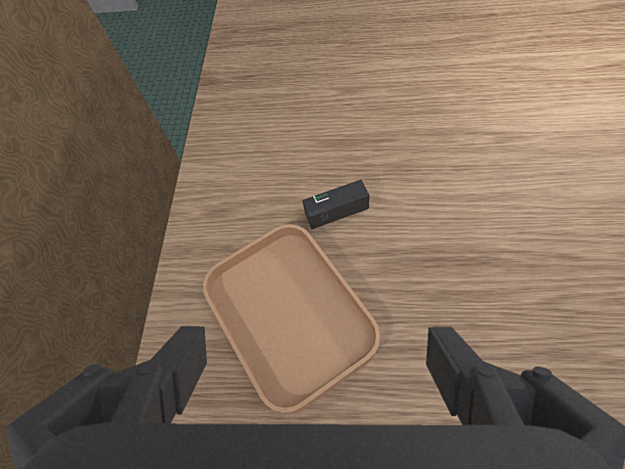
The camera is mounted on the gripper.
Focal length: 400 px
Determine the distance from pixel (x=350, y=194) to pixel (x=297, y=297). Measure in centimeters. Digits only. 13.8
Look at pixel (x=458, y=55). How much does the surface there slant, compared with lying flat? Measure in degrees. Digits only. 0
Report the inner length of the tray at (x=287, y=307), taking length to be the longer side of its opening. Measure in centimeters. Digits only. 17.6
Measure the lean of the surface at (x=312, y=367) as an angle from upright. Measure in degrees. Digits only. 90
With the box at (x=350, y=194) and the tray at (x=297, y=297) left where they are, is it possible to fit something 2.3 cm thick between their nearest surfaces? No.
